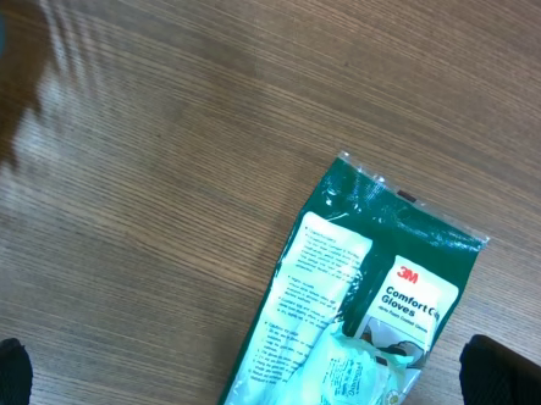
Right now, the packet at (x=374, y=266) is 20 cm from the gripper tips.
